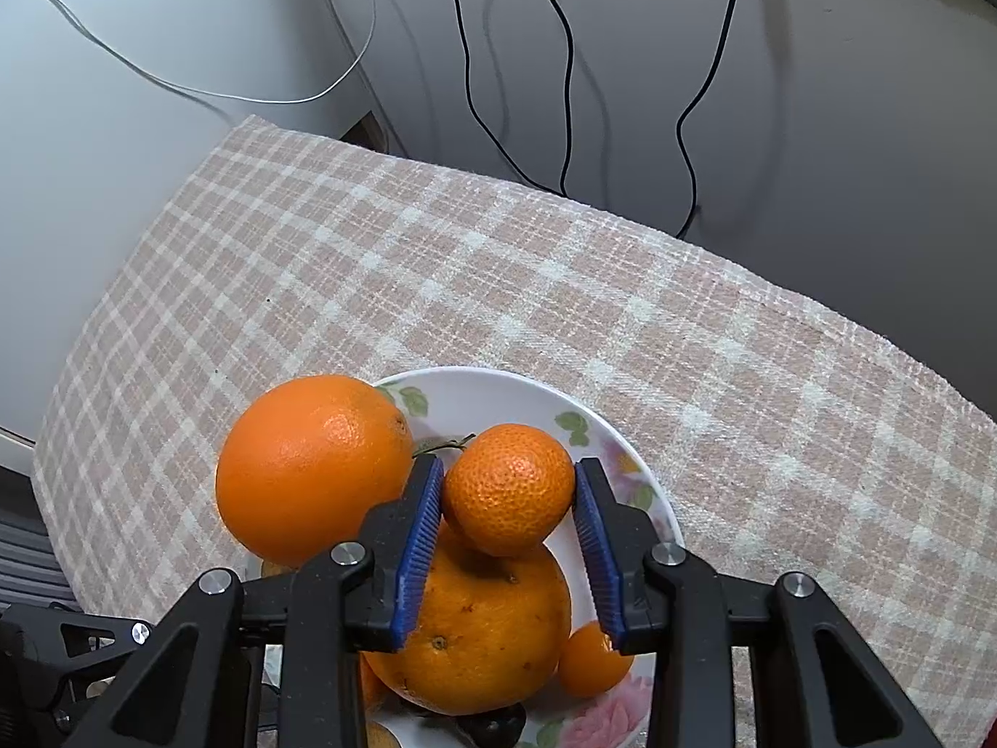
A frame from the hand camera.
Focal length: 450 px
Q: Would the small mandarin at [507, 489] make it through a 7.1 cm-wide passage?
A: yes
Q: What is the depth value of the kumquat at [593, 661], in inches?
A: 4.5 in
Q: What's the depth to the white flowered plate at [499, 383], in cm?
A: 17.0 cm
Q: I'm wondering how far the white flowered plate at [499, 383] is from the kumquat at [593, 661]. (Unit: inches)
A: 4.2 in
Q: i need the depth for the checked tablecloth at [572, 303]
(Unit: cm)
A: 21.6 cm
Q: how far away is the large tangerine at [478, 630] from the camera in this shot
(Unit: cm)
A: 10.8 cm
